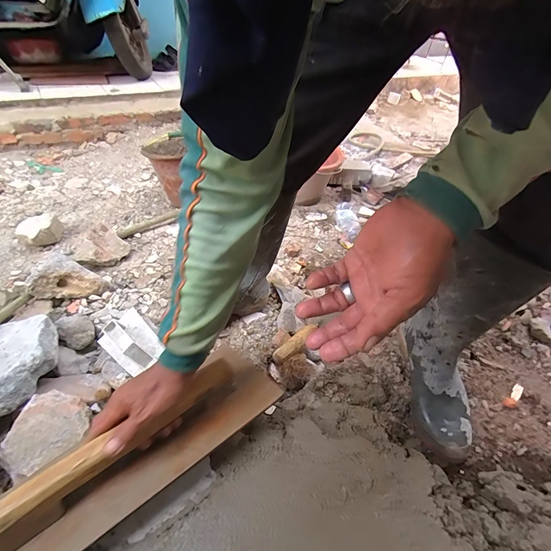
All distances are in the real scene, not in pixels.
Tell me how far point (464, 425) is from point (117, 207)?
122.8 centimetres

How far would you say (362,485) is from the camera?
48.0cm

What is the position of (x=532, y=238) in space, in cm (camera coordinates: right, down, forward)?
(29.0, -4.1, 37.5)

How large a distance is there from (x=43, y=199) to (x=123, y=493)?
1230 mm

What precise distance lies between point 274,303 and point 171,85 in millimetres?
1912

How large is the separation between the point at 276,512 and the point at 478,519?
0.304m

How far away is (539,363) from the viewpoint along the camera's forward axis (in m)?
0.740

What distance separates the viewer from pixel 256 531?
43.0 cm

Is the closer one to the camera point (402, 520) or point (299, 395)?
point (402, 520)

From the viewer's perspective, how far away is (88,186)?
1.359 meters

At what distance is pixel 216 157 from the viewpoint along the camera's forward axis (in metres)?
0.322

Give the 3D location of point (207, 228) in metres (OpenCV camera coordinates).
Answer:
(-0.078, -0.053, 0.379)

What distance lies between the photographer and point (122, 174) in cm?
147.3

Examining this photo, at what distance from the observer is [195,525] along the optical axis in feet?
1.404

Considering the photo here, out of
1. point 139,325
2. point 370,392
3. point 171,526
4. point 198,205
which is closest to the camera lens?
point 198,205

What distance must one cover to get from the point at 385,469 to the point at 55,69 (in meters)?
2.362

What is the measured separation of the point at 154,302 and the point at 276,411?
1.527 feet

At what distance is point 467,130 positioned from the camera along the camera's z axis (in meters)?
0.273

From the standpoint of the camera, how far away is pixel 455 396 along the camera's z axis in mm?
609

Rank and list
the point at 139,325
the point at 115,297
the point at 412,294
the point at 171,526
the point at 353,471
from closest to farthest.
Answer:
the point at 412,294
the point at 171,526
the point at 353,471
the point at 139,325
the point at 115,297

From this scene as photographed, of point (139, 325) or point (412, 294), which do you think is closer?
point (412, 294)

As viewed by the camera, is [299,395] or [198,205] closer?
[198,205]

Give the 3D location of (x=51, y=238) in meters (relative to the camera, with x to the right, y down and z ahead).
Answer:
(-0.678, -0.112, 1.006)
